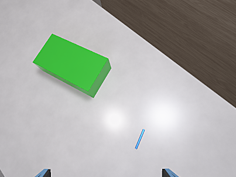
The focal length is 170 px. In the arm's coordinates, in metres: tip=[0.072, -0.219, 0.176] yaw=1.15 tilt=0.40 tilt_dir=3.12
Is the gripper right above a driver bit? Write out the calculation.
Driver bit: pixel (139, 139)
Where the gripper would land: (125, 158)
Gap right in the picture ≈ 0.035 m
Gap up in the picture ≈ 0.041 m
Picture right, in the arm's axes = (cos(yaw), sin(yaw)) = (cos(1.15), sin(1.15)) = (0.408, 0.913)
Picture up, in the arm's axes = (-sin(yaw), cos(yaw)) = (-0.913, 0.408)
Move = gap right * picture right + gap up * picture up = 0.035 * (0.408, 0.913) + 0.041 * (-0.913, 0.408) = (-0.023, 0.049) m
New position = tip + move = (0.072, -0.219) + (-0.023, 0.049) = (0.049, -0.170) m
Distance to move = sqrt((-0.023)^2 + 0.049^2) = 0.054 m
Lined up (within 0.02 m)? 0.054 >= 0.02, so no
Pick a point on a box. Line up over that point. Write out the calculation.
Box: pixel (73, 64)
Where the gripper would land: (125, 158)
Gap right in the picture ≈ -0.113 m
Gap up in the picture ≈ 0.218 m
Picture right, in the arm's axes = (cos(yaw), sin(yaw)) = (cos(1.15), sin(1.15)) = (0.408, 0.913)
Picture up, in the arm's axes = (-sin(yaw), cos(yaw)) = (-0.913, 0.408)
Move = gap right * picture right + gap up * picture up = -0.113 * (0.408, 0.913) + 0.218 * (-0.913, 0.408) = (-0.245, -0.014) m
New position = tip + move = (0.072, -0.219) + (-0.245, -0.014) = (-0.173, -0.233) m
Distance to move = sqrt((-0.245)^2 + (-0.014)^2) = 0.245 m
Lined up before moving (within 0.02 m)? 0.245 >= 0.02, so no
